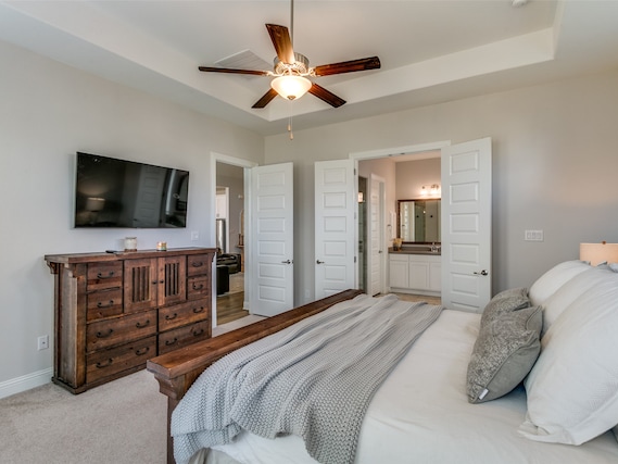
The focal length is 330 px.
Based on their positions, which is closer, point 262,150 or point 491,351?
point 491,351

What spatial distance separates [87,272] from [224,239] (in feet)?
21.0

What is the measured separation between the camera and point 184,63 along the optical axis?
335 centimetres

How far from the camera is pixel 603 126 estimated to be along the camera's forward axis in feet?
10.1

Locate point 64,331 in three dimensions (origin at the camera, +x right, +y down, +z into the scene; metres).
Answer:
(-2.05, 0.84, 2.74)

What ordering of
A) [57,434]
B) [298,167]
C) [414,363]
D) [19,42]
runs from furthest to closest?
[298,167], [19,42], [57,434], [414,363]

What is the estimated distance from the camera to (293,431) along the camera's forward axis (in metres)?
1.16

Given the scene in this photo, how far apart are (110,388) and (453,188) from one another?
3813 millimetres

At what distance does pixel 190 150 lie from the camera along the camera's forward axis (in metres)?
4.08

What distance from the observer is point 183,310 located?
339cm

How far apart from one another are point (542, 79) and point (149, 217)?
4284 millimetres

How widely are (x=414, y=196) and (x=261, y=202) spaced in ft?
12.1

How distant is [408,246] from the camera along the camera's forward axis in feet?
23.1

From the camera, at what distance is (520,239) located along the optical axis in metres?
3.48

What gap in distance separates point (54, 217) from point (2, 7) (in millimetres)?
1557

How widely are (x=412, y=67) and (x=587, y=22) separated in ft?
4.86

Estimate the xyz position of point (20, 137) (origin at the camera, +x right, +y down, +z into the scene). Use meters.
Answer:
(-2.36, -0.77, 2.67)

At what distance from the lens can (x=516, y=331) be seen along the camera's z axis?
4.25ft

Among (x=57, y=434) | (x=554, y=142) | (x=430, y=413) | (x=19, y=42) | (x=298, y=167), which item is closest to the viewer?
(x=430, y=413)

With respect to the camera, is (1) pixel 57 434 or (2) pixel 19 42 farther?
(2) pixel 19 42

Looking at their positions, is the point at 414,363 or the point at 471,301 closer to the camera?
the point at 414,363

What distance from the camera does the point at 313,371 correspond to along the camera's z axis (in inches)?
53.2

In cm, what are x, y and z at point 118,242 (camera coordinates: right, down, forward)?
(-195, 11, 336)
